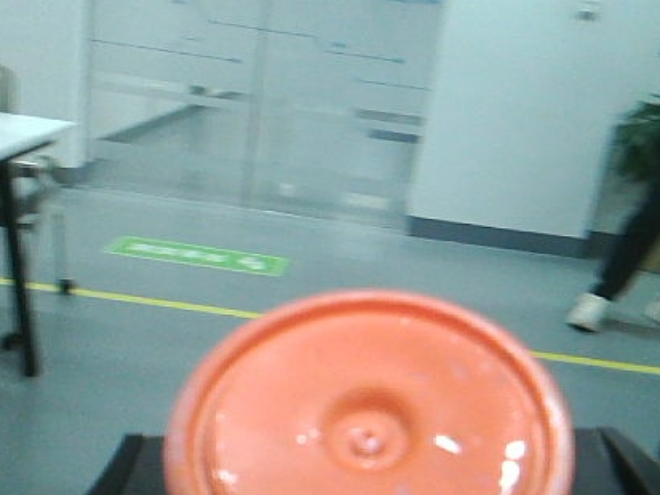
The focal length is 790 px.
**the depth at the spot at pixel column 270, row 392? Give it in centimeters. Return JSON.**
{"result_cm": 9.0}

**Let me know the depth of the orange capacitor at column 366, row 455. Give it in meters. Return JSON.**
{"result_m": 0.084}

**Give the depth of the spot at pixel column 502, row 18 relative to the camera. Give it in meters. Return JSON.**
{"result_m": 3.079}

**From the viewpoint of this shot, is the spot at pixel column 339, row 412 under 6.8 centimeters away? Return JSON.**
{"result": false}

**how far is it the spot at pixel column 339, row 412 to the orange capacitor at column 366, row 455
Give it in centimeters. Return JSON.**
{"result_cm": 0.6}

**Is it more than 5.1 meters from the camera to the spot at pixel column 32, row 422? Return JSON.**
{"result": false}

